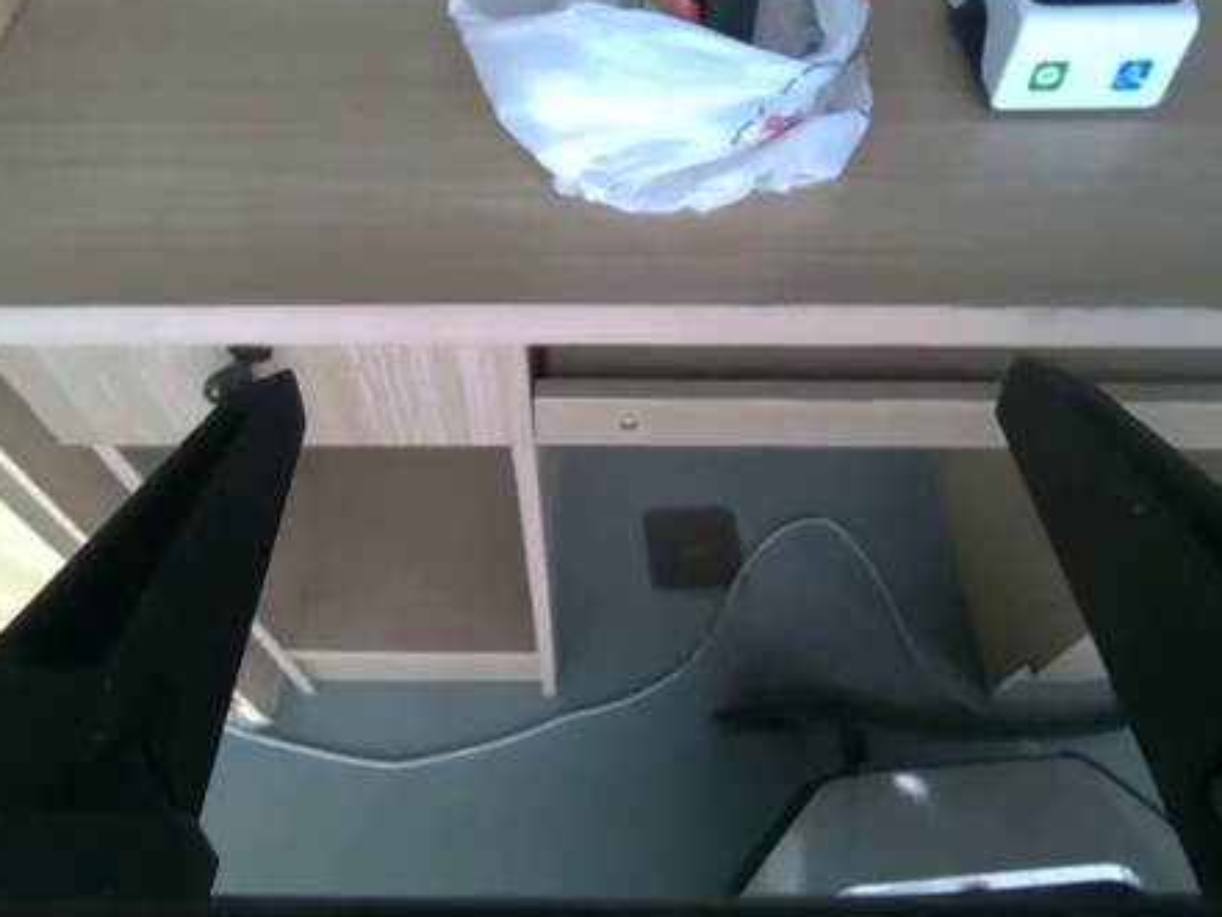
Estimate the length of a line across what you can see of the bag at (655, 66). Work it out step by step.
Physical span ≈ 20.2 cm
Edges: (475, 66), (863, 66)
Span in pixels = 863 - 475 = 388 px
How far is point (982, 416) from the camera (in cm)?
53.5
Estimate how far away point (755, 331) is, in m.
0.436
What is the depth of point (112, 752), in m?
0.080
